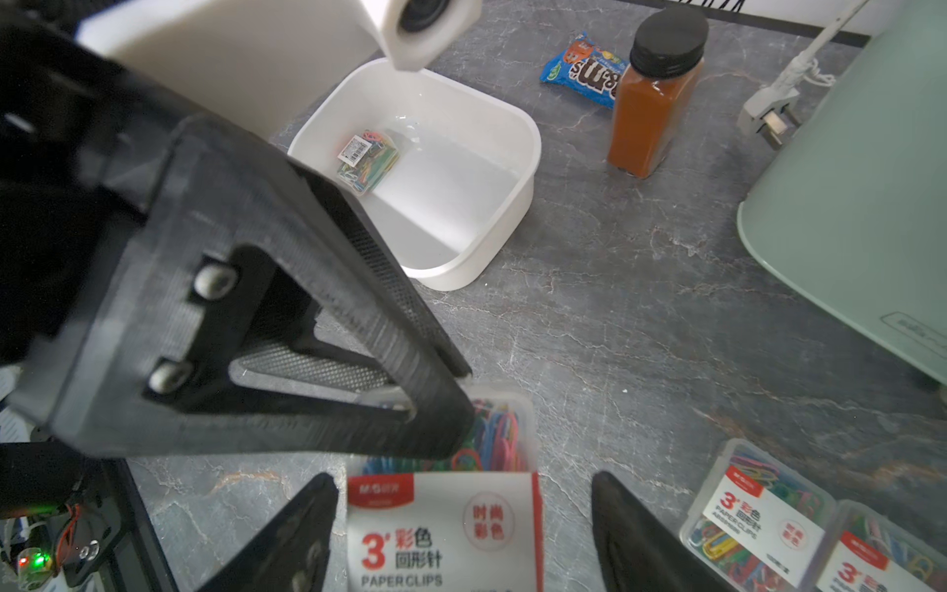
For a robot that picked up the white plastic storage box located at <449, 204>, which way would it carry it to reach the amber bottle located at <659, 79>, left or right in the frame?
right

Using the amber bottle located at <659, 79> as the baseline, is the white plastic storage box located at <449, 204> farther from the camera or closer to it?
farther

Considering only the vertical axis of the image, is the amber bottle located at <659, 79> down or up from the white plastic storage box located at <449, 204>?
up

